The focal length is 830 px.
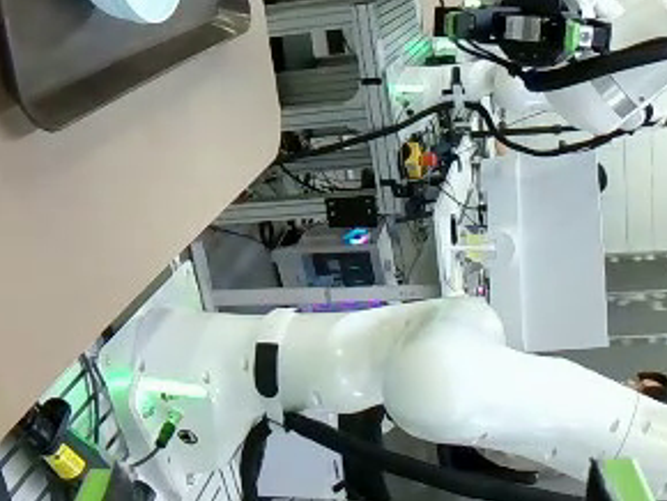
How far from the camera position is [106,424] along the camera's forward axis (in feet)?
2.761

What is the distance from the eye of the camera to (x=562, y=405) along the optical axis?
77.5 centimetres

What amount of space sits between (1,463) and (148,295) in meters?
0.297

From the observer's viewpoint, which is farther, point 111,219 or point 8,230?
point 111,219

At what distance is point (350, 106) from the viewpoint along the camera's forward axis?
228.0cm

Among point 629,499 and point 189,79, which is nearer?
point 629,499

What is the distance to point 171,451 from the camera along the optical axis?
0.918 meters

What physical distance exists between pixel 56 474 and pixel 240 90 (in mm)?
427

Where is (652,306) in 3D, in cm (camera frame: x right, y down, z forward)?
(189.0, 34.2, 472.2)

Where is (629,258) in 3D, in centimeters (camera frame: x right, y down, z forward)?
(185.9, 5.4, 504.7)

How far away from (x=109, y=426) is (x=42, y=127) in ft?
1.433

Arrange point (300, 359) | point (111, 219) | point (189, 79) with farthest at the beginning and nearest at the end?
1. point (300, 359)
2. point (189, 79)
3. point (111, 219)

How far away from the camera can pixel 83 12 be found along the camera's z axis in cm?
57.9

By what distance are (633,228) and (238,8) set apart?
14.977 ft

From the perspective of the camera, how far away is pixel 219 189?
813mm

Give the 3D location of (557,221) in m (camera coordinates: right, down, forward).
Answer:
(0.670, -0.086, 2.441)

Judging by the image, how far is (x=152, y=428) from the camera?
87.4cm

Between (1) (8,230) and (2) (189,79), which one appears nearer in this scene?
(1) (8,230)

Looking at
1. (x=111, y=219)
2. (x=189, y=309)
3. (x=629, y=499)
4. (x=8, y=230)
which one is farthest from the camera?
(x=189, y=309)

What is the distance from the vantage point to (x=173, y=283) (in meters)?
0.983

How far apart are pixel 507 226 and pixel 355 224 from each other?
0.455 meters

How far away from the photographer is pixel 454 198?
2.470 m

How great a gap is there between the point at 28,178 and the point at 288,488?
2.163 meters
